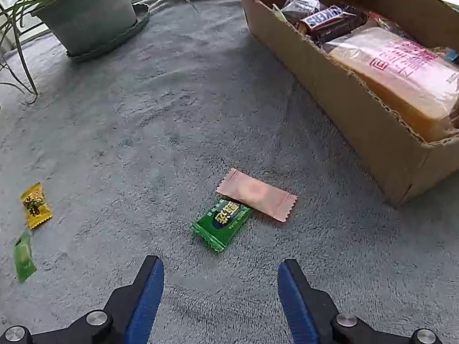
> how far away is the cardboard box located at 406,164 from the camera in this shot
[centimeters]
Maybe 12.3 cm.
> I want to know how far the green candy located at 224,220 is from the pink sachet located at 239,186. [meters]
Best guess: 0.024 m.
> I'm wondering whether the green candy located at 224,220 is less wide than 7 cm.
Yes
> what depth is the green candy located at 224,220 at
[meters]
Close to 0.178 m.
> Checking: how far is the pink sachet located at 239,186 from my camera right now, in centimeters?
I'd say 18.4 cm.
